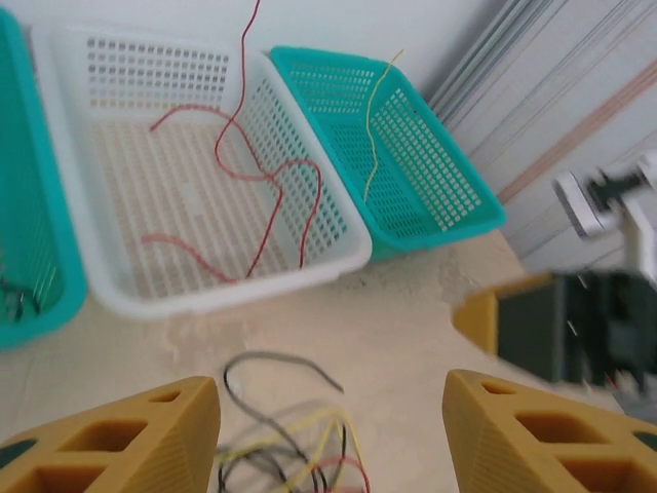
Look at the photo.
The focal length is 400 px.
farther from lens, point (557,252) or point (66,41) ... point (557,252)
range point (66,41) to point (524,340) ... 19.7 inches
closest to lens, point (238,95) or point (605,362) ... point (605,362)
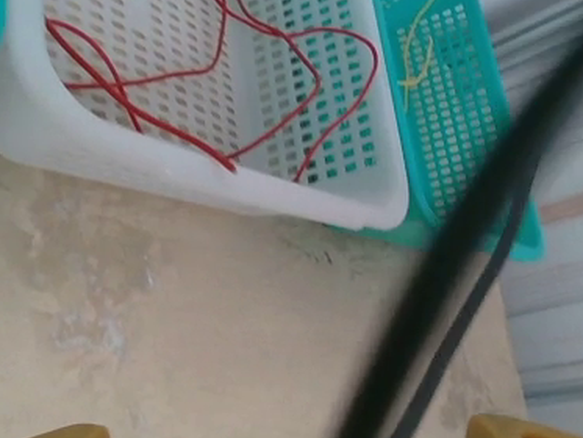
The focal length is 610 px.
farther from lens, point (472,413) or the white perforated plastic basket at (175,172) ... point (472,413)
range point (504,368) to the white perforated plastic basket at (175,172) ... 23.0 inches
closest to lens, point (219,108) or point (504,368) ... point (219,108)
